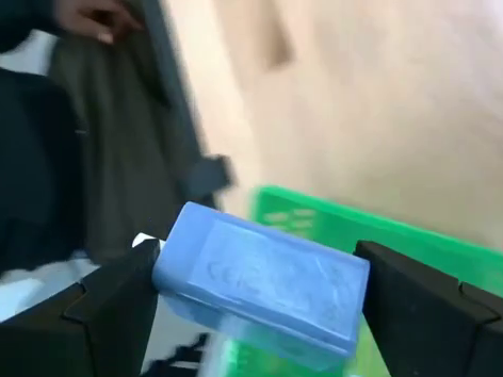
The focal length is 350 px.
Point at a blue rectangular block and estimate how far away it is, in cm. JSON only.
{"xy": [248, 280], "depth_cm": 8.7}
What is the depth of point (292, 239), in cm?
9.3
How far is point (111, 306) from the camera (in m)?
0.069
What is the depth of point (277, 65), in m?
0.224
